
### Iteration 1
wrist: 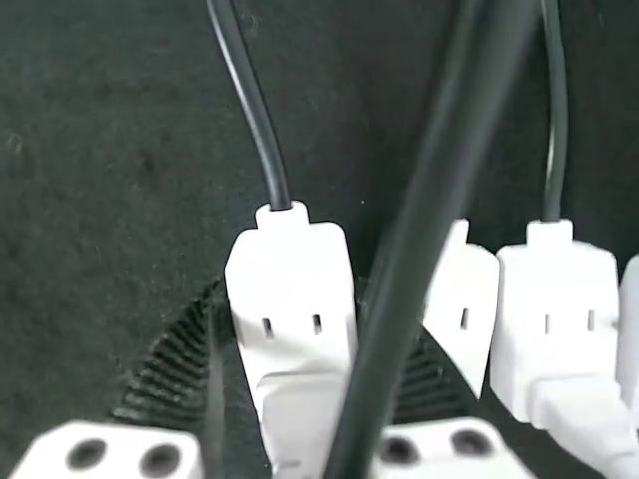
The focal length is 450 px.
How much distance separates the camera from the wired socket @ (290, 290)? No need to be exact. I'd say 11 cm.
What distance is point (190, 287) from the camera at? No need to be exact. The depth is 15 cm.

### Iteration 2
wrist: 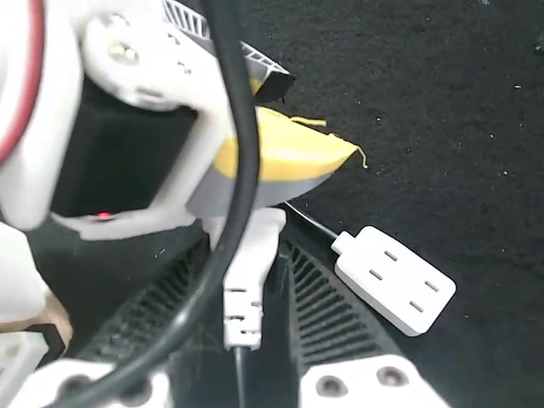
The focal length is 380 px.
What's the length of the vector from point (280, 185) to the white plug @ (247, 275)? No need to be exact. They're about 3 cm apart.

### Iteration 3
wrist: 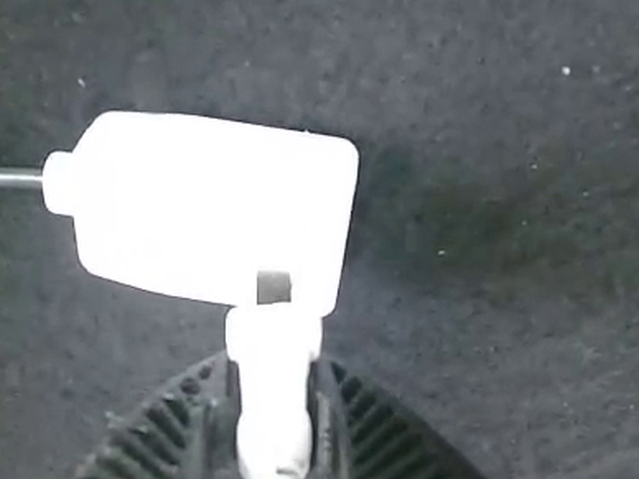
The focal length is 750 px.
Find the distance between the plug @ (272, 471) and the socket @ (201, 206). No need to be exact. 5 cm
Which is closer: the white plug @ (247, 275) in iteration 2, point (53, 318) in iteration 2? the white plug @ (247, 275) in iteration 2
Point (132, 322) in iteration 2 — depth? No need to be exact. That's 9 cm.
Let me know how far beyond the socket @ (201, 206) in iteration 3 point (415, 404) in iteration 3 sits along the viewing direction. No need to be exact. Estimated 5 cm.
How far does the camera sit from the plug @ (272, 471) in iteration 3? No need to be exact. 12 cm or so.
